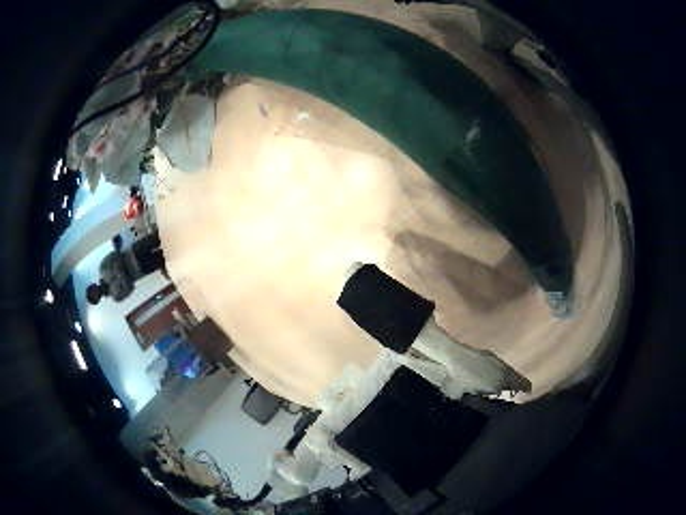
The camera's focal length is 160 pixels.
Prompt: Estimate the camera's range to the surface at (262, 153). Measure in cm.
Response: 8.2 centimetres.

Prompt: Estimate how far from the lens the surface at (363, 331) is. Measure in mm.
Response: It's roughly 109 millimetres from the lens.

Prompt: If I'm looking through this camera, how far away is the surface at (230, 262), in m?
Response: That's 0.151 metres.

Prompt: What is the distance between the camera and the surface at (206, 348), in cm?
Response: I'd say 29.3 centimetres.

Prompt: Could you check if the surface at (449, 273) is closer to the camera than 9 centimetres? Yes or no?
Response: yes

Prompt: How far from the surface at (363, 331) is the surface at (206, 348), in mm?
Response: About 432 millimetres.

